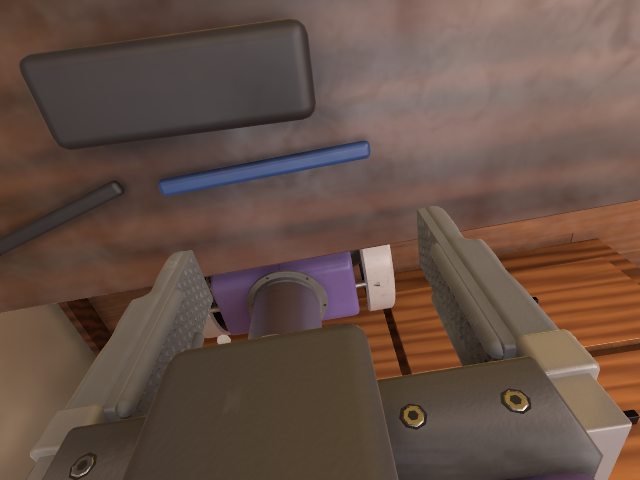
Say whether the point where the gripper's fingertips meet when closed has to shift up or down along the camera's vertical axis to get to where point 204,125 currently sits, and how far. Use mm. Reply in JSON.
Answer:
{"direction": "up", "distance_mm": 83}

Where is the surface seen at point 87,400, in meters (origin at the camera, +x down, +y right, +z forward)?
(0.041, -0.059, 0.092)

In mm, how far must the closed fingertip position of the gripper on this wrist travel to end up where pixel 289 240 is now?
187

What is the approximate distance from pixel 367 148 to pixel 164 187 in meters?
0.17

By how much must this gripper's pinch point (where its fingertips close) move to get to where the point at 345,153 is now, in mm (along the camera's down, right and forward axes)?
(-77, 26, 135)

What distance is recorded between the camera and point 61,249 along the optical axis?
33.7 centimetres

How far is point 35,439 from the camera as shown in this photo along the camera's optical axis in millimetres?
1085

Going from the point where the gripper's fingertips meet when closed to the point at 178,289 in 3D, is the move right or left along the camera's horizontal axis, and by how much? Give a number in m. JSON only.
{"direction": "left", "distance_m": 0.046}

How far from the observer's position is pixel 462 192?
32.6 centimetres

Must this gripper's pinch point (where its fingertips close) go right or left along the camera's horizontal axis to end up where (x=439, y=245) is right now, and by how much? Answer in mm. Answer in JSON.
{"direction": "right", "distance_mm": 46}

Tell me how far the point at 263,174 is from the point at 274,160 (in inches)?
0.59

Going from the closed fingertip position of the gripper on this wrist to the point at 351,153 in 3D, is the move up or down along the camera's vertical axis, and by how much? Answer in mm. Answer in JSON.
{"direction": "up", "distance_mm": 77}

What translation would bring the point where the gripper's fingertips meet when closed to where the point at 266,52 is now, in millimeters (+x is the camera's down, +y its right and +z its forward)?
(-120, -27, 60)

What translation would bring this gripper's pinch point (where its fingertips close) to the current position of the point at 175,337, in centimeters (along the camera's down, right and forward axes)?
(2.7, -4.5, -3.3)

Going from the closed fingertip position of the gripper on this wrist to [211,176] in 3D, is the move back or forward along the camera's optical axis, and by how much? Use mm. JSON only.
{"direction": "forward", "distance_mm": 140}

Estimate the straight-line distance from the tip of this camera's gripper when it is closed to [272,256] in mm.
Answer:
198

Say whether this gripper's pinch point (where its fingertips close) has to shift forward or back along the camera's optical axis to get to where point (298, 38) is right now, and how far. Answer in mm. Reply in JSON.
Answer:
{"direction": "forward", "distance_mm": 58}

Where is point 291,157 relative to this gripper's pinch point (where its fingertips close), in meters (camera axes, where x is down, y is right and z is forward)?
(-0.074, -0.018, 0.136)

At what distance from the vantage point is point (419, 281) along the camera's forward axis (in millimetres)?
1247
